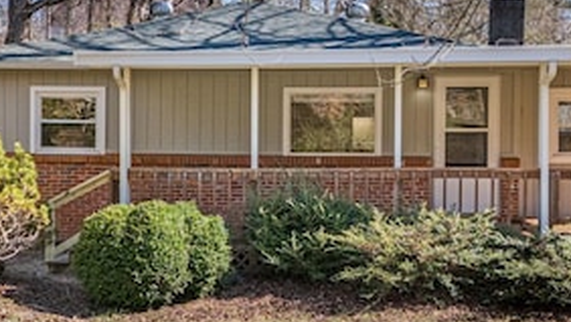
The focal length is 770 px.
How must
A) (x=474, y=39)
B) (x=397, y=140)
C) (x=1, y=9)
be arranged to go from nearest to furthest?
1. (x=397, y=140)
2. (x=474, y=39)
3. (x=1, y=9)

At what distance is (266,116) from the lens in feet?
37.0

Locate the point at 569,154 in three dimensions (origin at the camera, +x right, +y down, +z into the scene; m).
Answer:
(4.10, -0.08, 11.33)

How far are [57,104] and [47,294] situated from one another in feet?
13.2

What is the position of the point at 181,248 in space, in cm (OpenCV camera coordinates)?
(-104, 87, 764)

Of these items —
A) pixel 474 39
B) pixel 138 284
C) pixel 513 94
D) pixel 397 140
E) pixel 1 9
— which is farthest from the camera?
pixel 1 9

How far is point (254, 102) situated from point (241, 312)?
10.7 feet

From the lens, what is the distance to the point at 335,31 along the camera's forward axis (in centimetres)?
1191

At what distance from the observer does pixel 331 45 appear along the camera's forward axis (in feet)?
35.1

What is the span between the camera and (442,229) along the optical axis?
26.3 feet

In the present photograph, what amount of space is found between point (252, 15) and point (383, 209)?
499 centimetres

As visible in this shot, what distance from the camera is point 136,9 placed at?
874 inches

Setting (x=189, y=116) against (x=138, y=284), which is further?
(x=189, y=116)

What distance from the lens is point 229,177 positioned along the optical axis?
9.56 m

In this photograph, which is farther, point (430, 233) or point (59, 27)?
point (59, 27)

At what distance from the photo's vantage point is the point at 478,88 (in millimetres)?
11248

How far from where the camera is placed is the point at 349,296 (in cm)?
779

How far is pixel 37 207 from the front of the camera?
9.28 metres

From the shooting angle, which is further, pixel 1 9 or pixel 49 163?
pixel 1 9

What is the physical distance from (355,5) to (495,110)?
3170 mm

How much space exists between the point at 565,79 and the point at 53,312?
25.4ft

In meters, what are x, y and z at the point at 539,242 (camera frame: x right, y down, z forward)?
(2.61, 0.84, 8.02)

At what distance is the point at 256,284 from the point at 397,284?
5.40ft
